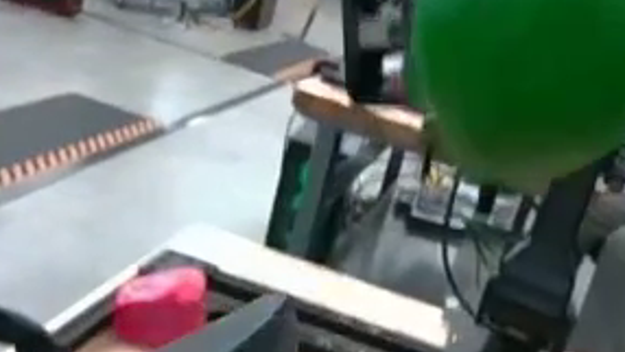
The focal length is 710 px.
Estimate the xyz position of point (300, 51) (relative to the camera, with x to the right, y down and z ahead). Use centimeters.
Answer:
(-6.1, -94.6, 558.4)

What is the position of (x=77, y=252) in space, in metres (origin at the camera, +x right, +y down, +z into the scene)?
(-0.730, 0.249, 2.463)

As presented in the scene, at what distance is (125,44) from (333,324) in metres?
4.366

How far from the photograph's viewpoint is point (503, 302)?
0.620 meters

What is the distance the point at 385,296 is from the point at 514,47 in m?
0.701

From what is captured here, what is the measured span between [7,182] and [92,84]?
1287 millimetres

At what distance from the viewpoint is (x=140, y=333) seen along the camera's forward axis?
0.679 meters

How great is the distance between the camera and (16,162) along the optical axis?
296.9cm

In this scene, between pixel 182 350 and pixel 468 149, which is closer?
pixel 182 350

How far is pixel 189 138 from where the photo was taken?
3.595m

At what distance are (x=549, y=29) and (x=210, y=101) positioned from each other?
412.0 centimetres

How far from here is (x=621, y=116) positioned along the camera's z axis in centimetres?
14.7

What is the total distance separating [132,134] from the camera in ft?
11.418

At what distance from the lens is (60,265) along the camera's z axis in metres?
2.375

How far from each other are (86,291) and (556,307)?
74.81 inches

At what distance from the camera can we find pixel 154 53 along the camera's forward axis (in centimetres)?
478.9

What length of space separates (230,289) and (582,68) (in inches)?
26.05

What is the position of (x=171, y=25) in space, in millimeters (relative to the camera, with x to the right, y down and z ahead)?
(-977, -1090, 5524)

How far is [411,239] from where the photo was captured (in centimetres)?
273.1
